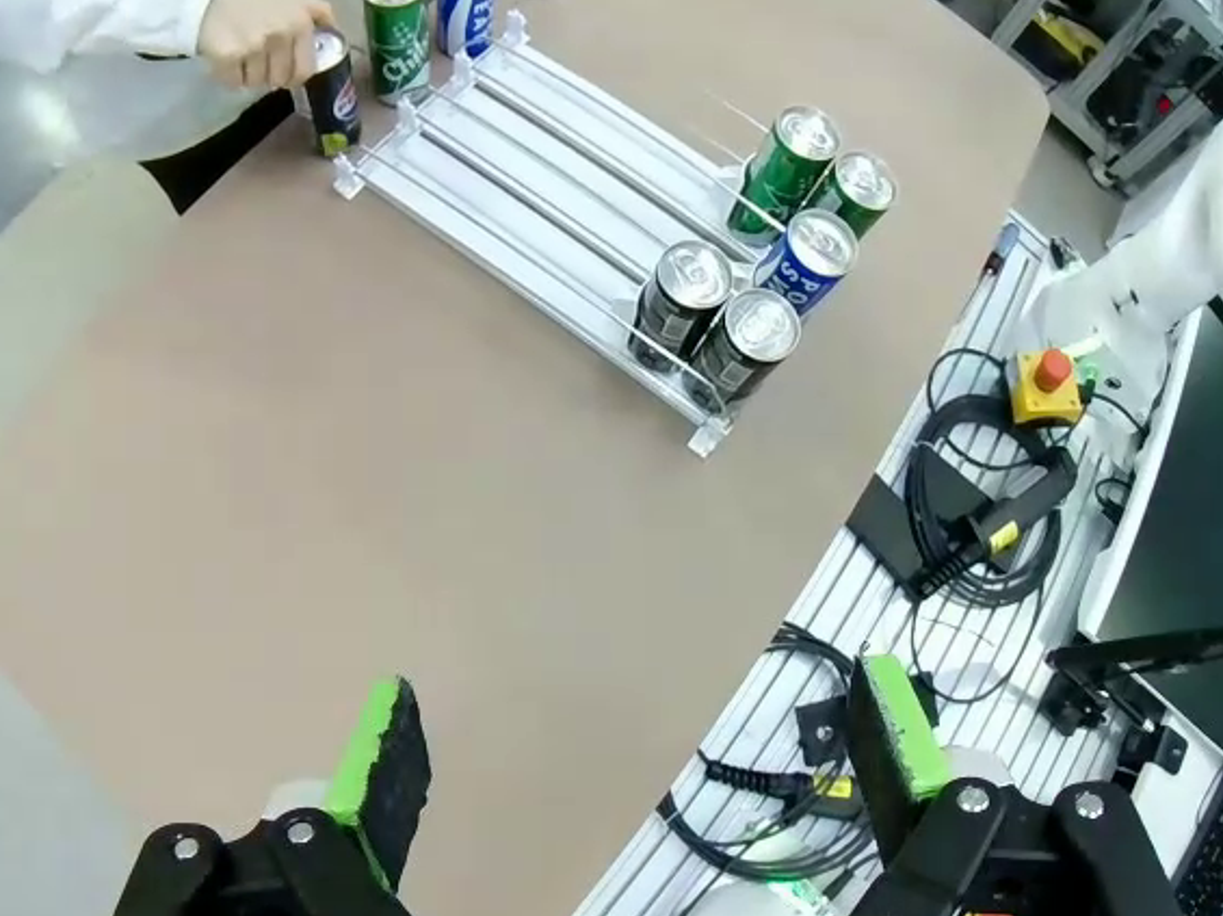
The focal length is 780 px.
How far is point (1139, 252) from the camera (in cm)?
66.5
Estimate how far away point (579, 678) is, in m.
0.546
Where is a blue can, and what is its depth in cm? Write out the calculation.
Position in the image: (814, 254)
Opposite edges: (780, 238), (838, 280)
Size in the image = √((838 - 780)² + (280 - 238)²) = 72 px
Real size ≈ 4.7 cm
Distance from the camera = focal length · real size / size in the image = 780 · 4.7 / 72 = 50.9 cm
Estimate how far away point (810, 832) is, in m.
0.659
